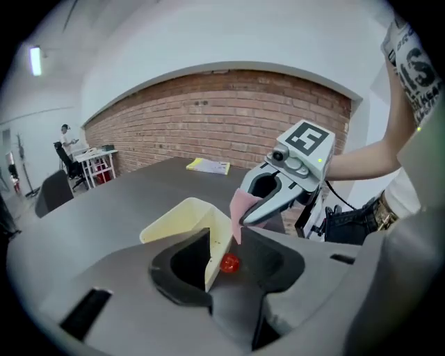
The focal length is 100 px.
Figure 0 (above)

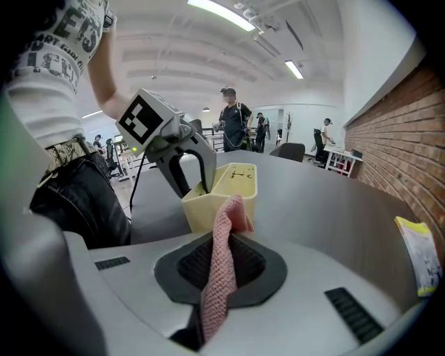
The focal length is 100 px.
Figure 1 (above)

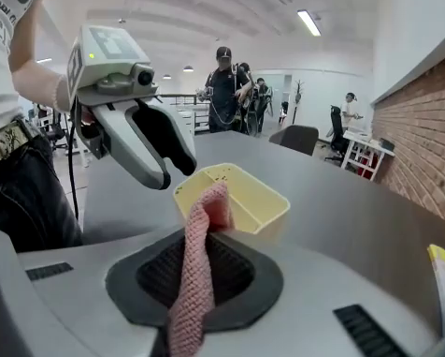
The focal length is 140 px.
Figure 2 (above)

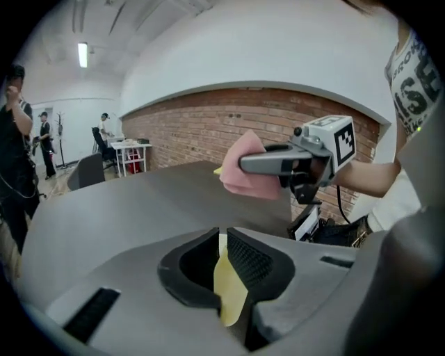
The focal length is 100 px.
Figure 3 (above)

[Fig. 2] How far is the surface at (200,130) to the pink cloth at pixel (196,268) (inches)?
165.4
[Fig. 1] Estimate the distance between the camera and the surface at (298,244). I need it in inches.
5.7
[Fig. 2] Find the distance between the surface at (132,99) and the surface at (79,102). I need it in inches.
2.3
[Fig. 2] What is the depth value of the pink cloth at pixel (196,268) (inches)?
3.2
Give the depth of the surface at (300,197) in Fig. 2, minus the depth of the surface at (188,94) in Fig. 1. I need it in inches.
-160.3
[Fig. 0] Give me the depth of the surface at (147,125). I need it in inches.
34.6
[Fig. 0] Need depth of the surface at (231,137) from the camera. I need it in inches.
28.7
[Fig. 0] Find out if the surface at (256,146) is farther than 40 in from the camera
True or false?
false
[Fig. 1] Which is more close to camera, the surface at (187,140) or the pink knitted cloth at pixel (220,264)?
pink knitted cloth at pixel (220,264)
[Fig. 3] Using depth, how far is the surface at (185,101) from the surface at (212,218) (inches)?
49.5
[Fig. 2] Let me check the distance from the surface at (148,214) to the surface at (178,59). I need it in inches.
240.1
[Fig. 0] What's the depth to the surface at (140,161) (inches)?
42.6
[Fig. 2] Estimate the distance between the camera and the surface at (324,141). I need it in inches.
157.4
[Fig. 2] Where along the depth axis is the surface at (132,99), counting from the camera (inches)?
4.7
